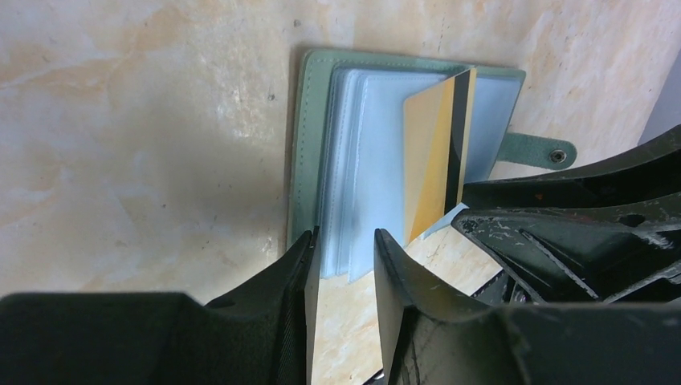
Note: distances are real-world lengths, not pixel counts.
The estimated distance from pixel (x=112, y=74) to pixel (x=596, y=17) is 13 inches.
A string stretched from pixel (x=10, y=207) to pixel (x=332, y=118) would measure 4 inches.
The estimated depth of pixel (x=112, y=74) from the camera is 4 inches.
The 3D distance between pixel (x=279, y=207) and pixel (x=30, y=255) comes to 3 inches.
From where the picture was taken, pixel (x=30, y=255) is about 4 inches away.
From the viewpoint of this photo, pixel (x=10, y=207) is 3 inches away.
